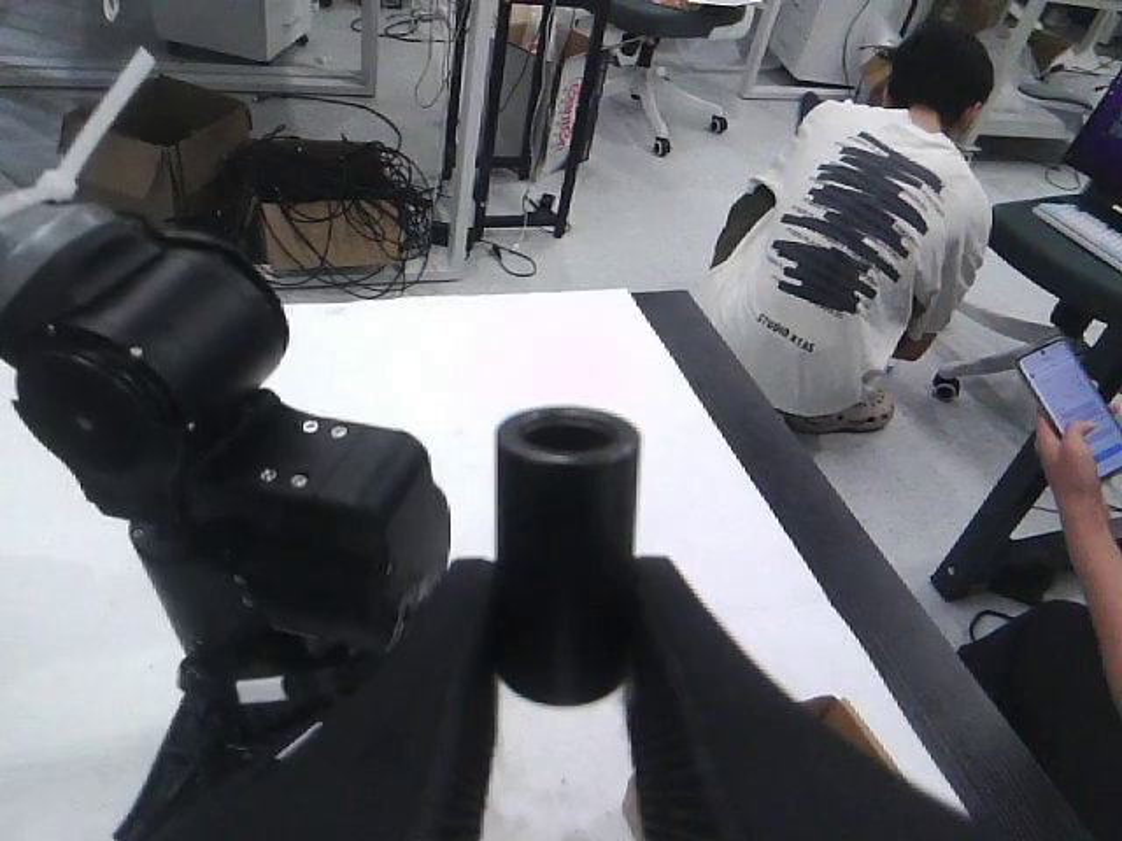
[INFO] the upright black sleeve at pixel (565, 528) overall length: 0.04 m
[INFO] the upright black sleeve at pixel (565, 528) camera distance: 0.10 m
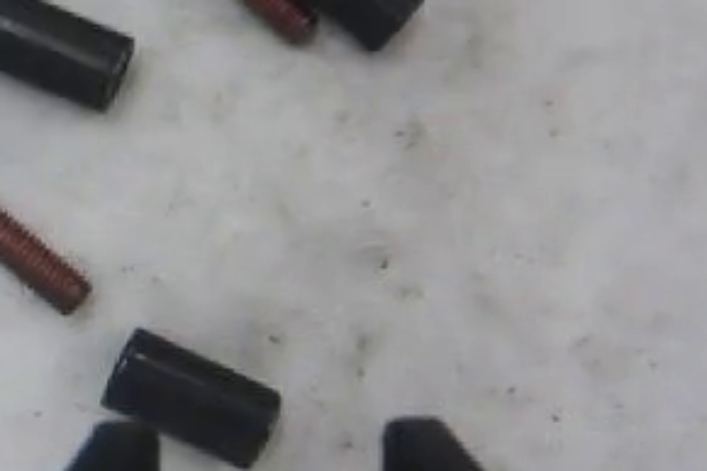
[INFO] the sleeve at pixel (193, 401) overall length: 0.03 m
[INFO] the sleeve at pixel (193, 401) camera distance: 0.24 m
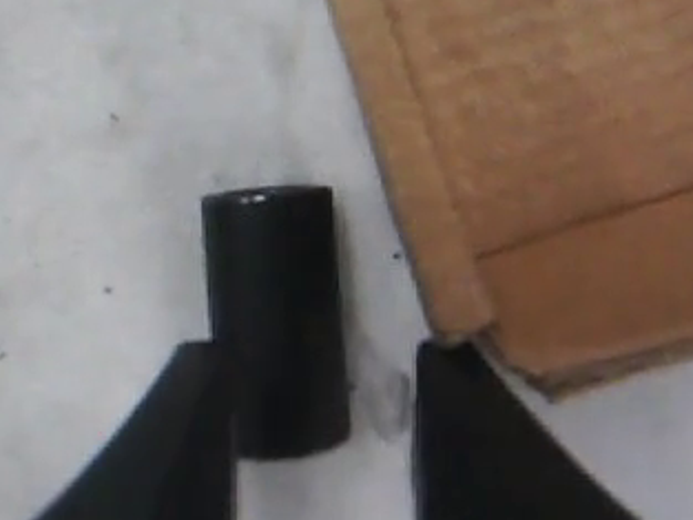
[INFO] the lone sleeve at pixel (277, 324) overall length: 0.03 m
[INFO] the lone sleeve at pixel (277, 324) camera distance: 0.14 m
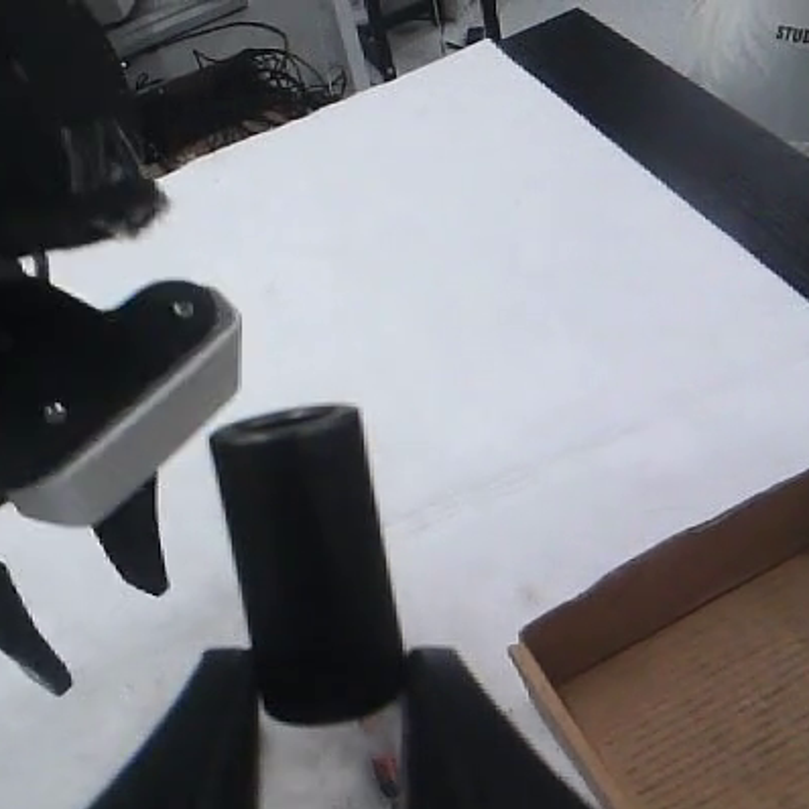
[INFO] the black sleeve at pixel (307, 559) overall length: 0.04 m
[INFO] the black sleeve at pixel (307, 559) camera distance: 0.11 m
